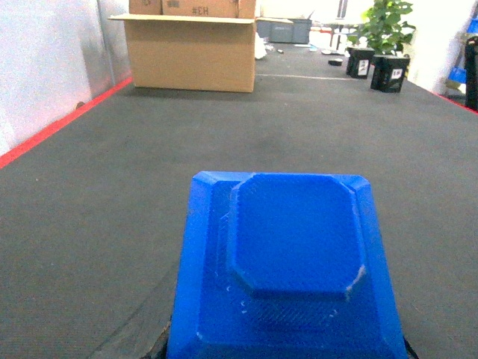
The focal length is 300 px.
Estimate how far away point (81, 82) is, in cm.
95.2
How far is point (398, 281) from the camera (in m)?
0.379
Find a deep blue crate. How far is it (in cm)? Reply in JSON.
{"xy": [281, 244], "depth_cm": 6.3}
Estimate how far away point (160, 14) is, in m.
1.054
